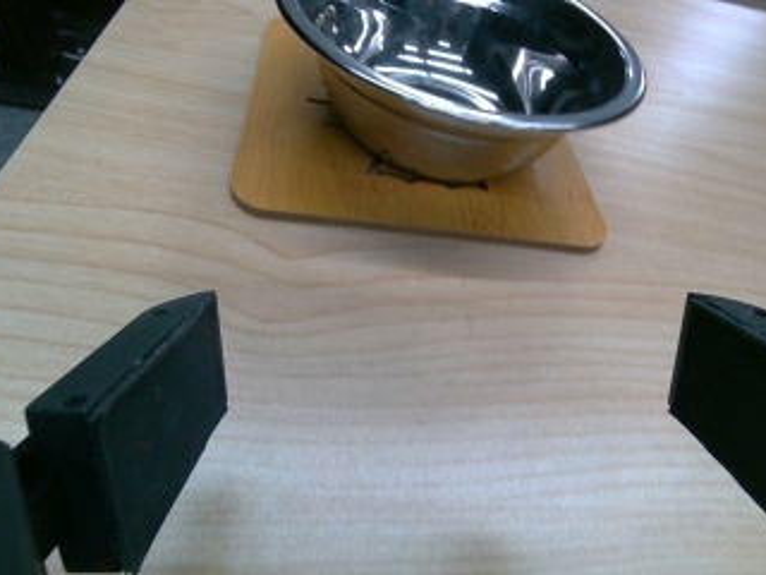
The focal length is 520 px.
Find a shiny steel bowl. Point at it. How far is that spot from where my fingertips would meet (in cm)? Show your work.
Where the fingertips would meet: at (446, 322), depth ≈ 11.4 cm
Shiny steel bowl: at (467, 77), depth ≈ 23.7 cm
Forward = object depth − fingertip depth = 23.7 − 11.4 = 12.3 cm
Right of the fingertips ≈ 2.0 cm
Down from the fingertips ≈ -10.3 cm
Straight-line distance = √(forward² + right² + down²) = √(12.3² + 2.0² + (-10.3)²) = 16.2 cm
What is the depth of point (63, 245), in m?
0.149
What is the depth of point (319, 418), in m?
0.133
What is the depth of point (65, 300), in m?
0.139
